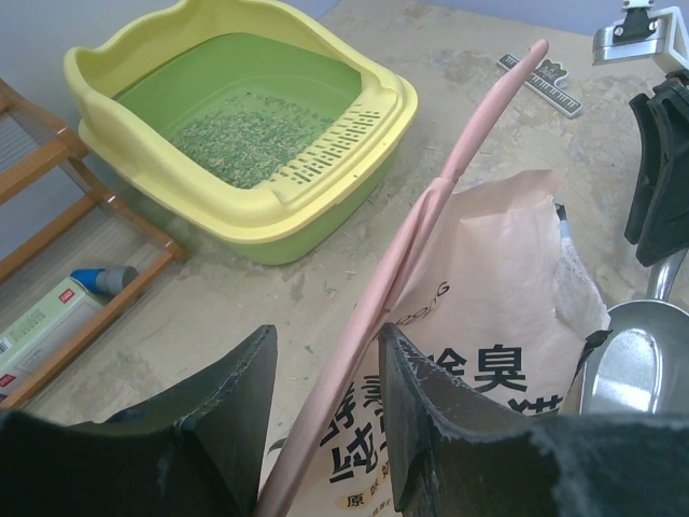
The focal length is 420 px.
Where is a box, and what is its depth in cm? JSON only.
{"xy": [248, 210], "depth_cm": 36.2}
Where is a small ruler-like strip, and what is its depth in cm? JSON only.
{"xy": [549, 81], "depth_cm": 55.1}
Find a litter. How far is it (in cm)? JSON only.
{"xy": [242, 129], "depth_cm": 57.0}
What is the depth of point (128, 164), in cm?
43.1
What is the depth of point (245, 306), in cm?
43.1
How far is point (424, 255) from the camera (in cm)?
14.3
